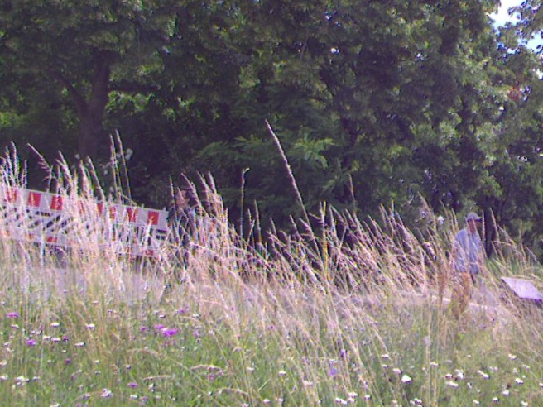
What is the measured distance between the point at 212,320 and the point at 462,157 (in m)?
15.6

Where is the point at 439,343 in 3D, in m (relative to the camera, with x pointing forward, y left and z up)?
(4.94, -1.03, -0.84)

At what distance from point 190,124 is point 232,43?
11.6 ft

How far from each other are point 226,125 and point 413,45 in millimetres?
4473

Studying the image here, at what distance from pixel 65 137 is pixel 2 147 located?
264 centimetres

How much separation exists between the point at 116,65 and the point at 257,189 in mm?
4036

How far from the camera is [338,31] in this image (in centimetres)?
1819

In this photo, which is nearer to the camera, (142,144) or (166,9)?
(166,9)

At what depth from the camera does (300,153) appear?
16.0 metres

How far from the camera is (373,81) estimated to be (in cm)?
1838

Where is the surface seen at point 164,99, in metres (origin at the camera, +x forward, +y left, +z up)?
(20.54, 2.43, 2.37)

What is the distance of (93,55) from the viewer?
19.8 m

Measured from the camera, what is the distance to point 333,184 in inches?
638

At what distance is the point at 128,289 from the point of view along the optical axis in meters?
5.55

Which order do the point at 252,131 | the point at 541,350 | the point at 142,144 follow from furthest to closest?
the point at 142,144
the point at 252,131
the point at 541,350

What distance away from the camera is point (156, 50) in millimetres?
17410

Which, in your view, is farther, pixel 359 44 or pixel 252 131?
pixel 359 44

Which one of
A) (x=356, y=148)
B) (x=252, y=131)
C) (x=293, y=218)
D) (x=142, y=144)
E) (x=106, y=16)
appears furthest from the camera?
(x=142, y=144)

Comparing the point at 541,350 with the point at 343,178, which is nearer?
the point at 541,350

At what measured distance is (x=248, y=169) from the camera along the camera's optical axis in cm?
1978

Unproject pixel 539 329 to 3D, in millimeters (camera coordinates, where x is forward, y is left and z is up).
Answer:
(5246, -1780, -817)

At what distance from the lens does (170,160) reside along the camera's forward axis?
885 inches

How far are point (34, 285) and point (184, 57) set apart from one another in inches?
517
